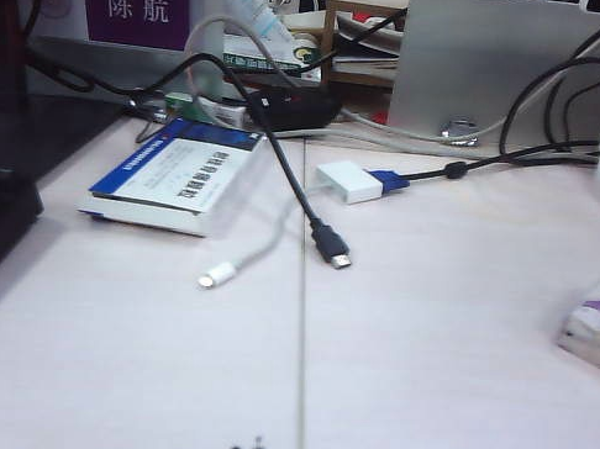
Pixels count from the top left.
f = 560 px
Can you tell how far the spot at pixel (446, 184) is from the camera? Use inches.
Looks like 21.9 in.
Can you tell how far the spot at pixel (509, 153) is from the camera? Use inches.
Looks like 25.2 in.
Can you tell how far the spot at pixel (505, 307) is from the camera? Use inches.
Looks like 15.3 in.
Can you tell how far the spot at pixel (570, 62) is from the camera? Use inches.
Looks like 23.1 in.
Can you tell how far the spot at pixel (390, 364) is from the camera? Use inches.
Looks like 12.9 in.
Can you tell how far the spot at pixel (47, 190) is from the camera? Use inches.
Looks like 18.5 in.
